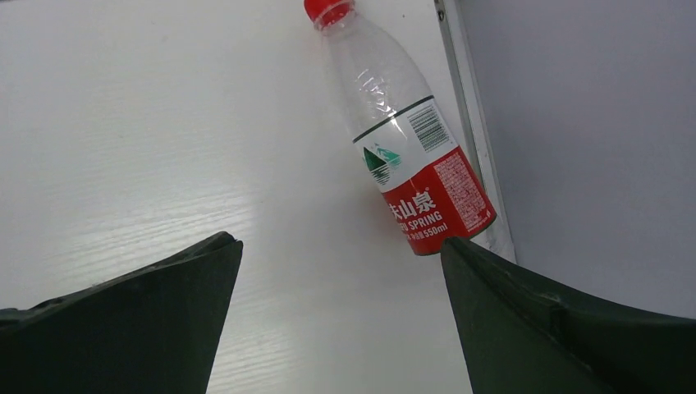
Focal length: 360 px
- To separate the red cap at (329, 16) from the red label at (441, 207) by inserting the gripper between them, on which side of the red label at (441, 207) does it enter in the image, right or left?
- left
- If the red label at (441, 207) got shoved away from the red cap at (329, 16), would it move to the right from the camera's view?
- yes
